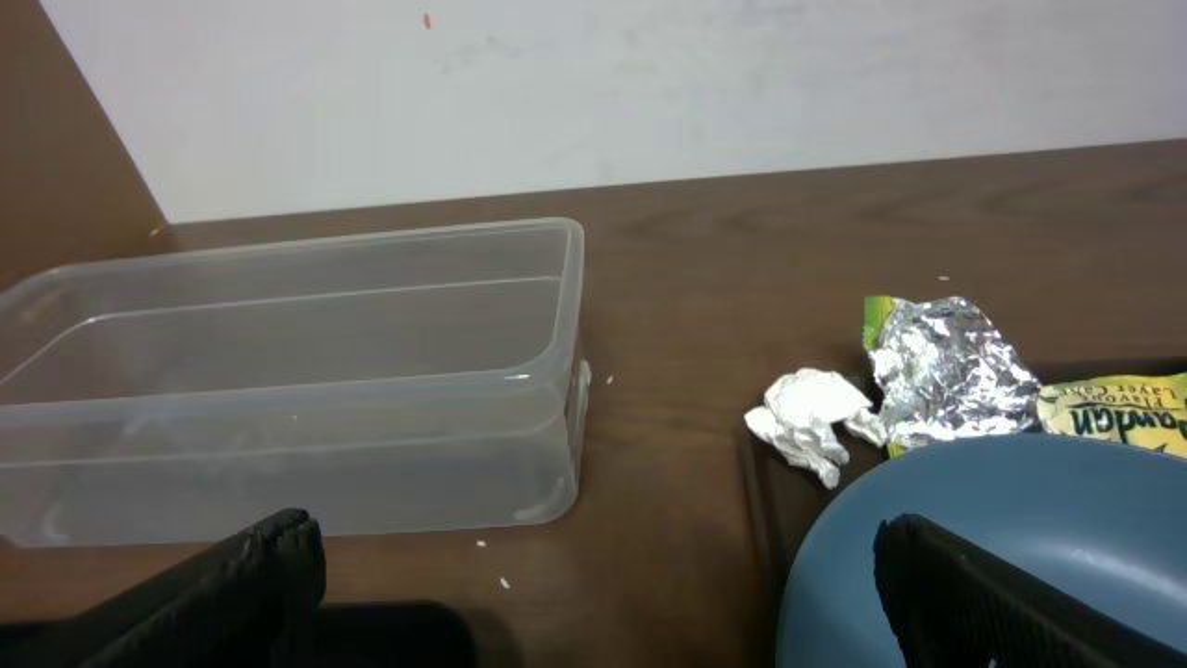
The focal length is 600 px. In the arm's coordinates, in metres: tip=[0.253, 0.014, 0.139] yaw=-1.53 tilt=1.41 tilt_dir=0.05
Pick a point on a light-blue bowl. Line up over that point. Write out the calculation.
Light-blue bowl: at (1069, 503)
Spot straight below the gripper: below the image
Offset right in the image: about 0.165 m
Offset up in the image: about 0.085 m
Image right, in the arm's axes = (cos(yaw), sin(yaw)) = (cos(-1.53), sin(-1.53)) = (0.041, -0.999)
Image up, in the arm's axes = (-sin(yaw), cos(yaw)) = (0.999, 0.041)
Move = offset right * image right + offset up * image up = 0.165 * (0.041, -0.999) + 0.085 * (0.999, 0.041) = (0.092, -0.161) m
New position = tip + move = (0.253, 0.014) + (0.092, -0.161) = (0.345, -0.147) m
Length of the move = sqrt(0.092^2 + (-0.161)^2) = 0.185 m
Lined up to begin with (within 0.02 m)? 0.185 >= 0.02, so no
